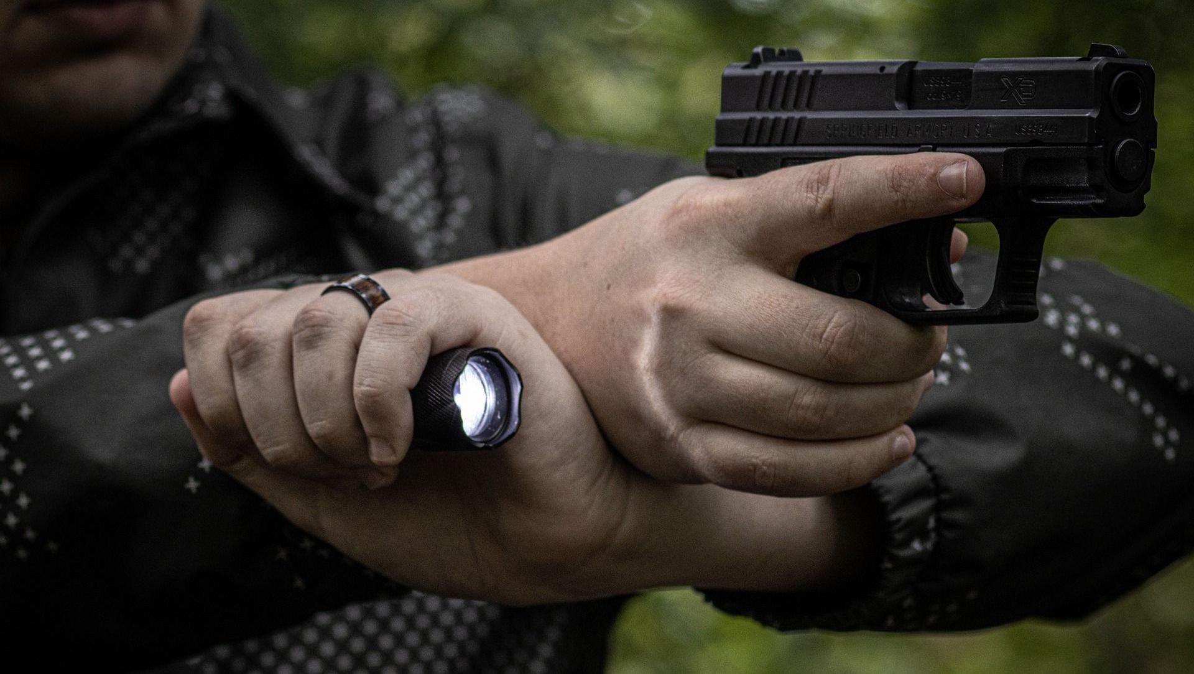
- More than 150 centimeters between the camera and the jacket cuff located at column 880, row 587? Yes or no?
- No.
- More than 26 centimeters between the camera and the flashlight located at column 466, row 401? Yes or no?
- Yes.
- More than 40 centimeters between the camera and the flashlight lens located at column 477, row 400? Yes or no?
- Yes.
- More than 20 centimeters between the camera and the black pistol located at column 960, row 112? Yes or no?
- Yes.
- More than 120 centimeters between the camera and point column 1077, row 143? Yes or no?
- No.
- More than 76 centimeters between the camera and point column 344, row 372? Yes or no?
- No.
